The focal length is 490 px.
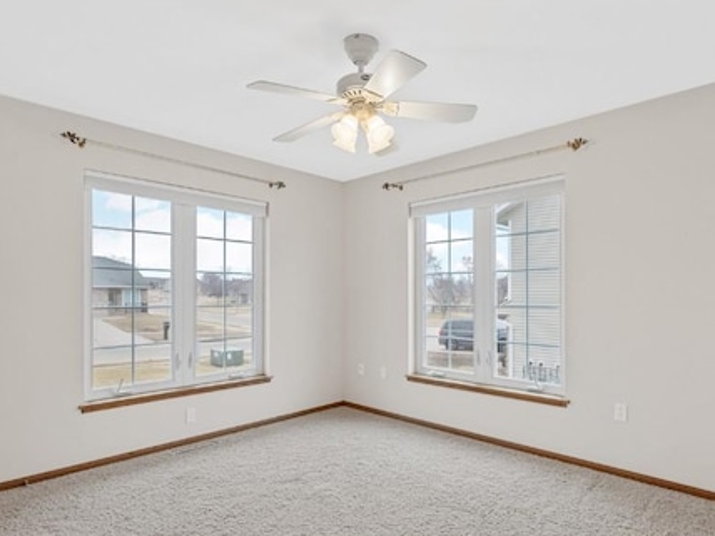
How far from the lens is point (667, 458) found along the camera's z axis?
2.92 meters

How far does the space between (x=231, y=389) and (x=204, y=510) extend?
5.09ft

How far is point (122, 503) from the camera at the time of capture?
2.84 meters

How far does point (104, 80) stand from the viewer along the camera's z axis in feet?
9.69

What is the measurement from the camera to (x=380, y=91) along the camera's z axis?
2.25 m

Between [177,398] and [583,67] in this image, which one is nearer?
[583,67]

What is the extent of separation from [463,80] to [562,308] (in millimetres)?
1754

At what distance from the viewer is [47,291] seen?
331cm

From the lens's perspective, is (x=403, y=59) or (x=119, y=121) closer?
(x=403, y=59)

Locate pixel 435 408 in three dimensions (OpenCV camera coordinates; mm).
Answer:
(701, 1260, 4304)

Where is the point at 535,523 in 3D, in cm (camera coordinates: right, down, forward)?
(95, 136, 250)

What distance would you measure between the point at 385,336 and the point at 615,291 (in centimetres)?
220

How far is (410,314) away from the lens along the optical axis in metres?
4.58

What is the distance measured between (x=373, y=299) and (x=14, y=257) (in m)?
2.89

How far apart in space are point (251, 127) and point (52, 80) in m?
1.20

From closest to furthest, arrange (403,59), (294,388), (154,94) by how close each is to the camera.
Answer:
(403,59) < (154,94) < (294,388)

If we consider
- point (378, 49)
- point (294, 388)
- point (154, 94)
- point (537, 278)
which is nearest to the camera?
point (378, 49)

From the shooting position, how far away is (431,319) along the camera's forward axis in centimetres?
453

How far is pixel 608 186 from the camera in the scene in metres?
3.27

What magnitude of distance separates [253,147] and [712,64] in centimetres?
317

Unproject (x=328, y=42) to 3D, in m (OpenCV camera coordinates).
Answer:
(-0.13, -1.08, 2.44)

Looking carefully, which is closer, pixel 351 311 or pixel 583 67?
pixel 583 67

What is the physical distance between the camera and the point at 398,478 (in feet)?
10.4
